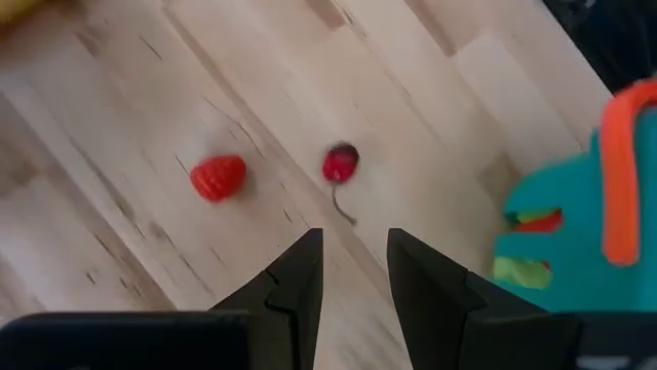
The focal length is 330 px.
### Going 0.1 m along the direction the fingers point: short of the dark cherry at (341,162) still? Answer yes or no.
No

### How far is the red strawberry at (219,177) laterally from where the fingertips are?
6.5 cm left

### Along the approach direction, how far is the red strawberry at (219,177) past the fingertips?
5.7 cm

